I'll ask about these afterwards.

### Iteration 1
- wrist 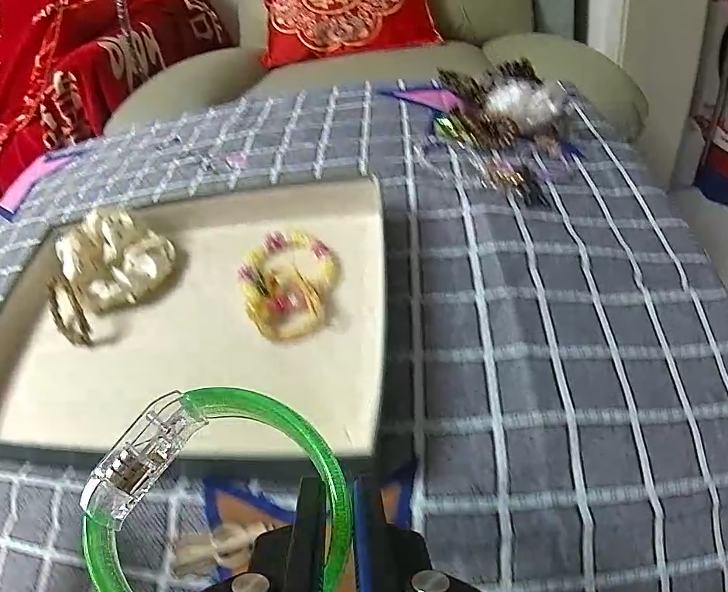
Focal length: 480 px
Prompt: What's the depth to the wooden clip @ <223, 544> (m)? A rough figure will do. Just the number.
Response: 0.19


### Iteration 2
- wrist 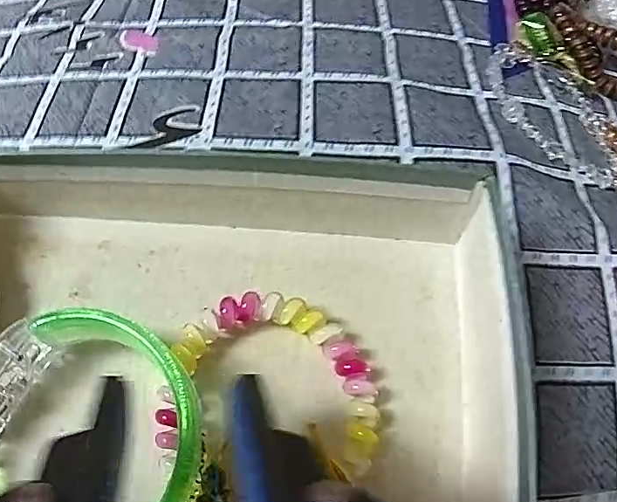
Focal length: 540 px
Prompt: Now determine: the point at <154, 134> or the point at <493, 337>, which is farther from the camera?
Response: point at <154, 134>

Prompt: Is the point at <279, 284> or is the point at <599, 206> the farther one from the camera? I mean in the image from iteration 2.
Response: point at <599, 206>

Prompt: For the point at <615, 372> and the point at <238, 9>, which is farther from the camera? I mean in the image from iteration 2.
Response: point at <238, 9>


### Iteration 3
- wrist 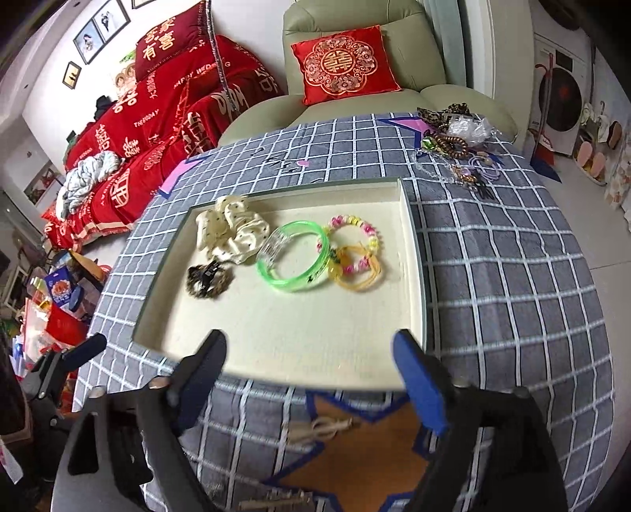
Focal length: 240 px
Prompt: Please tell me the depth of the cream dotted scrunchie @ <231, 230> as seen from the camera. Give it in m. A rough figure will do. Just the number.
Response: 0.28

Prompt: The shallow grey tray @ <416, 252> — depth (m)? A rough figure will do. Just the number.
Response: 0.19

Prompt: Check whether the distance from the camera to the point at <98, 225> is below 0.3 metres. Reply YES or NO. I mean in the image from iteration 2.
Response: YES.

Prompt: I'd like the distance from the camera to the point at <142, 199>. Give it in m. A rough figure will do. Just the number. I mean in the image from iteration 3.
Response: 1.14

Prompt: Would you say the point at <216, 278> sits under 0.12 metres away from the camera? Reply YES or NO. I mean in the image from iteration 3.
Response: NO.

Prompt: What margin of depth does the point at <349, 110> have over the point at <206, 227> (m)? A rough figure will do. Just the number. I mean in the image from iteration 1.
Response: 0.14

